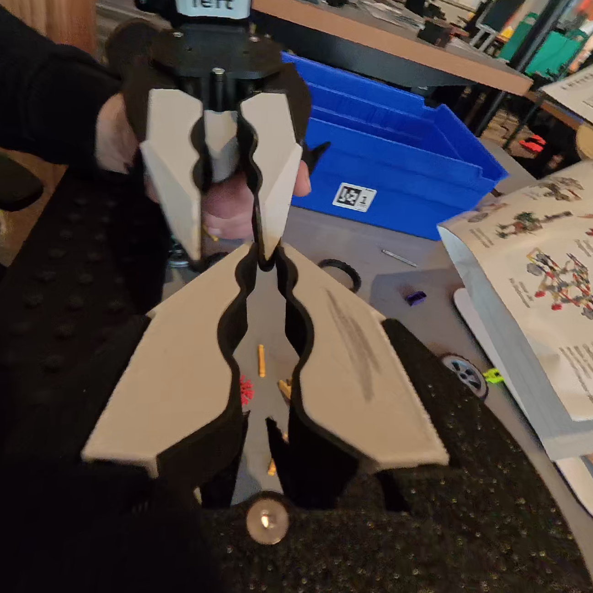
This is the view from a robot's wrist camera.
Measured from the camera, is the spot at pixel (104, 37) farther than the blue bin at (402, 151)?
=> Yes
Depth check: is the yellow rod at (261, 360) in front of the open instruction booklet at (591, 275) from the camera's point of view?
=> No
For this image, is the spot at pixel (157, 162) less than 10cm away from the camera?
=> No
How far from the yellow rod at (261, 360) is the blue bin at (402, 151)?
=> 250mm
